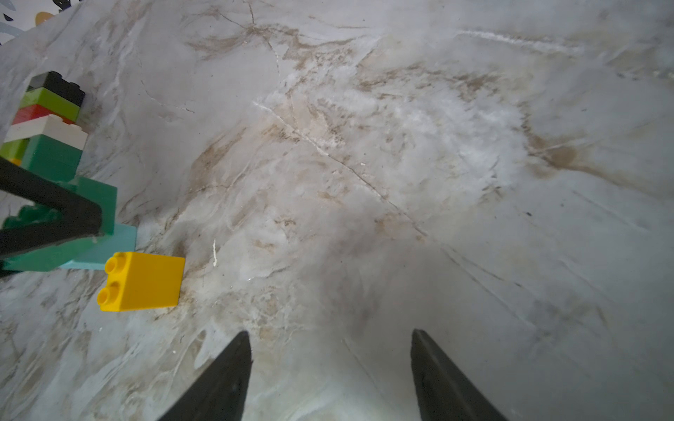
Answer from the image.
Judge whether pixel (612,154) lies more than 2.3 inches away from the camera.
a. No
b. Yes

b.

What is the depth value of pixel (137,211)?
a. 4.5 inches
b. 8.0 inches

b.

What's the distance from my viewpoint to pixel (246,20)?
a. 5.2 inches
b. 1.7 inches
c. 3.0 inches
d. 9.1 inches

d.

